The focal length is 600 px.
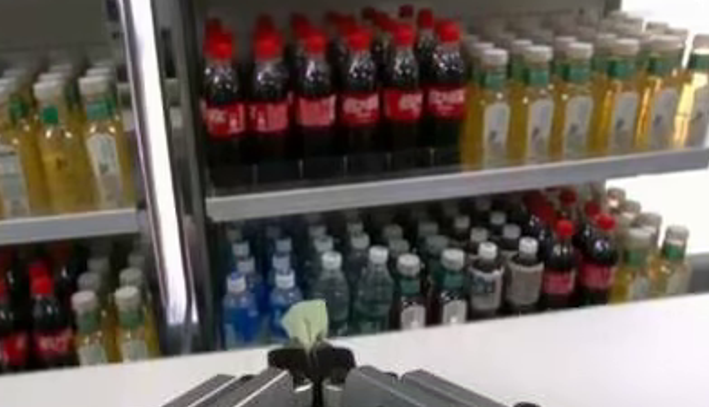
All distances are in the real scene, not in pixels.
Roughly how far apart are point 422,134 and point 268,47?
0.29 m

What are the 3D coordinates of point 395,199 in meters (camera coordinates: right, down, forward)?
(0.063, -0.005, 0.979)

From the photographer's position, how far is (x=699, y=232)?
182.8 centimetres

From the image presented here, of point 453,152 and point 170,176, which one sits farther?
point 453,152

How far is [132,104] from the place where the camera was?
738 millimetres

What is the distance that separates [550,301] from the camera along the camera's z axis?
110.1 centimetres

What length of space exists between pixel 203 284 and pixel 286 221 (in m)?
0.28

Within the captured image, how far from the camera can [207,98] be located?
35.06 inches

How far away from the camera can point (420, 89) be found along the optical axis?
3.207 feet

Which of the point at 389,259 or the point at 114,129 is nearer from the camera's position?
the point at 114,129

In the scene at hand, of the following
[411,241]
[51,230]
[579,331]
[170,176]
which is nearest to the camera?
[579,331]

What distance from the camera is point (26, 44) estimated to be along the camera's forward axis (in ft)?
3.65

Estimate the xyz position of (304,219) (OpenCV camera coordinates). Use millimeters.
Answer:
(-101, 32, 1179)

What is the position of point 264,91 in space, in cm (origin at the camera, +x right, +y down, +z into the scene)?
(-13.8, -17.0, 91.1)

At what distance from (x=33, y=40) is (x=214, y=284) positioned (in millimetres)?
594

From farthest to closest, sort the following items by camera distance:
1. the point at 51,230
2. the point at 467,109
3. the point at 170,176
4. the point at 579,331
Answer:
the point at 467,109 → the point at 51,230 → the point at 170,176 → the point at 579,331

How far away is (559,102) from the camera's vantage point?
1.02 meters

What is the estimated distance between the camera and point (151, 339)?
38.23 inches

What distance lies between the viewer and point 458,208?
1.25 m

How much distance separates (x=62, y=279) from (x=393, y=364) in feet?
2.54

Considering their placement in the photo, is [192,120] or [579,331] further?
[192,120]

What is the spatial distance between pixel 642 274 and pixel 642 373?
2.575ft

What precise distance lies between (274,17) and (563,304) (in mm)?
758
